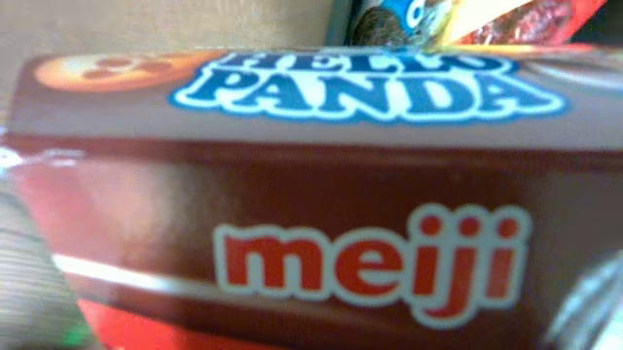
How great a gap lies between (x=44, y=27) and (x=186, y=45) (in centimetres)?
10.1

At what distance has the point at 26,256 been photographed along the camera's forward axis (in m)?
0.26

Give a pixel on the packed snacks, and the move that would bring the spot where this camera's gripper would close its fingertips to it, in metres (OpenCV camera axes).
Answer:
(419, 17), offset (0.062, -0.125, 0.087)

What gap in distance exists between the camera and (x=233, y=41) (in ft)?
0.78

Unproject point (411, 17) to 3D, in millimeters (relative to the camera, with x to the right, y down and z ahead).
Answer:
(56, -92, 182)

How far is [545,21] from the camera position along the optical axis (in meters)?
0.20

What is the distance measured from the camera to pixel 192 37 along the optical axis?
0.24m

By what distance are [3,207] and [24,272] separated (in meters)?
0.06

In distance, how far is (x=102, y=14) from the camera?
0.23m

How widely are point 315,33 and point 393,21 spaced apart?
3.03 inches

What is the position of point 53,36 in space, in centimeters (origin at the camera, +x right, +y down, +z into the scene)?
(-19.1, -10.2, 22.9)

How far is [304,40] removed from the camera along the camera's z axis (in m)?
0.24

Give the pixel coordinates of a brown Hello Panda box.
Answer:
[321, 185]

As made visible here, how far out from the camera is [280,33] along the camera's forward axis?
0.785 feet

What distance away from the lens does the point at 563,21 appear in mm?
202
